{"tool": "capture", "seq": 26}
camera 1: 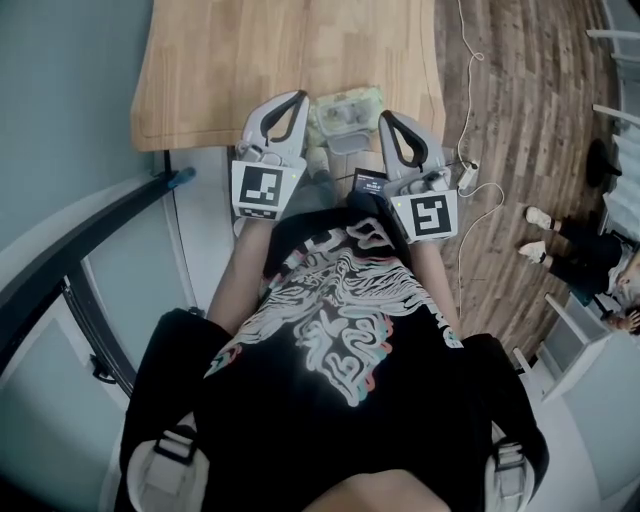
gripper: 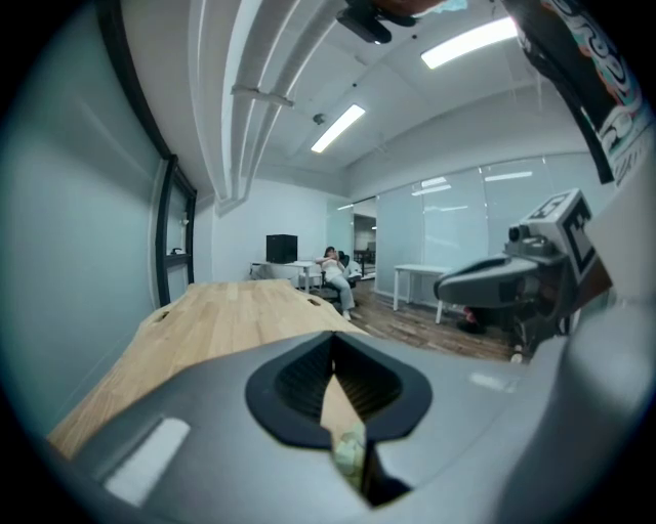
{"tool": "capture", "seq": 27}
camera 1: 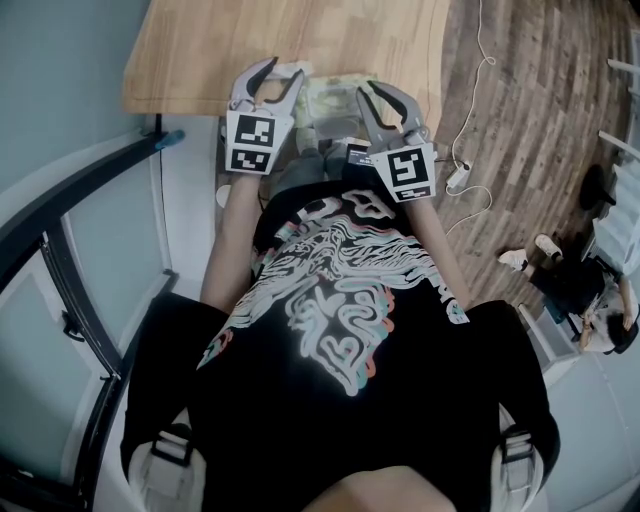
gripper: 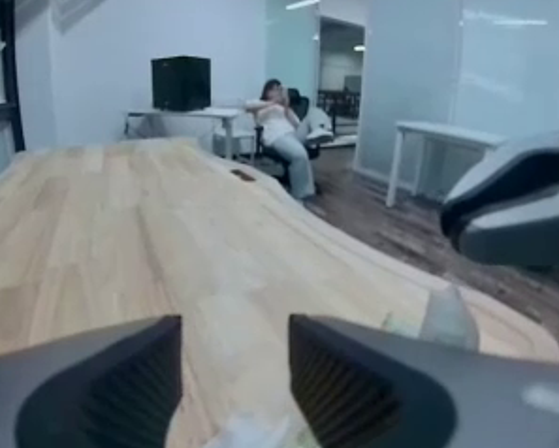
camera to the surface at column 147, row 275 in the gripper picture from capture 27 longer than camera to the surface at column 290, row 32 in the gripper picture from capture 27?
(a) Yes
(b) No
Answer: b
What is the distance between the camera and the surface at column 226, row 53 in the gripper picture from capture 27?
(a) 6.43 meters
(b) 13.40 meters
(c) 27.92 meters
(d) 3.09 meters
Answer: d
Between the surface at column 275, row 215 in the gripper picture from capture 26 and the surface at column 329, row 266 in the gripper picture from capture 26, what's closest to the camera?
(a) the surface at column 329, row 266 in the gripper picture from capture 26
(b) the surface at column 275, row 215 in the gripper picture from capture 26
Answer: a
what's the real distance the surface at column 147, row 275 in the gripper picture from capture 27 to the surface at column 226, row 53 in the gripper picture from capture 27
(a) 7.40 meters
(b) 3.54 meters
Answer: b
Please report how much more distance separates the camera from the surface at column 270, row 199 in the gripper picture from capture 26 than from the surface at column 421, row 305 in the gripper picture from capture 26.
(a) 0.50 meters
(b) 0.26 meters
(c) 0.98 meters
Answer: a
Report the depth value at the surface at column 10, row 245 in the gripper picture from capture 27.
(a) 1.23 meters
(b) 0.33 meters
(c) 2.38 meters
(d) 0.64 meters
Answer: b
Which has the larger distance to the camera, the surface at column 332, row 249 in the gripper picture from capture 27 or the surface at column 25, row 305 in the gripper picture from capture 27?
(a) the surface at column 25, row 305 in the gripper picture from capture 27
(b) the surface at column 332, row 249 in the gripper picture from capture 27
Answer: b
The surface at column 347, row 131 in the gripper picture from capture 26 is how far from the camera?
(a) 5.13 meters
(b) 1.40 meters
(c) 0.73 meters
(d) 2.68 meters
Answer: d
